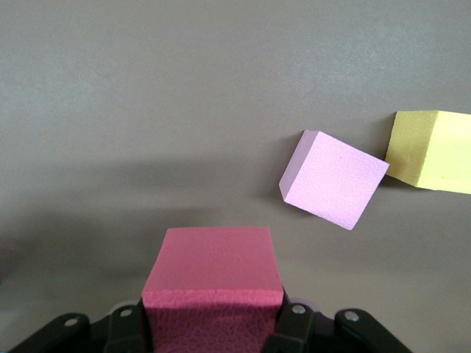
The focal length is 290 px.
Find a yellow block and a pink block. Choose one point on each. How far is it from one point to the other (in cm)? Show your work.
Yellow block: at (429, 150), depth ≈ 21.1 cm
Pink block: at (331, 179), depth ≈ 21.6 cm
Gap across the image ≈ 7.6 cm
Depth gap = 21.6 − 21.1 = 0.5 cm
Straight-line distance = √(gap across the image² + depth gap²) = √(7.6² + 0.5²) = 7.6 cm
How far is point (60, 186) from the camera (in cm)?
30.0
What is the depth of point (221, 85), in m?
0.268
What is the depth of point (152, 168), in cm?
28.9
